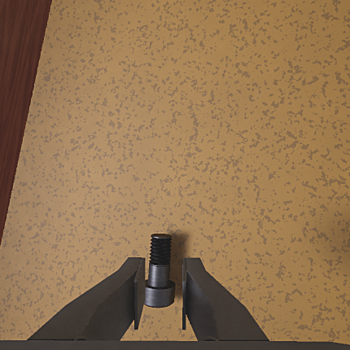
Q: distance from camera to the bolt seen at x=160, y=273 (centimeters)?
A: 28.6
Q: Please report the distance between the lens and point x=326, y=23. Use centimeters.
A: 27.9
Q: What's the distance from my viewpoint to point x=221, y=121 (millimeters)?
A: 301
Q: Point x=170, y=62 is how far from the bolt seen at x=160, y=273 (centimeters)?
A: 19.9
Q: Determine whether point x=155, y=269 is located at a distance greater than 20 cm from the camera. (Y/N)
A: Y
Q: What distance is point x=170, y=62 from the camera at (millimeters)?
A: 315
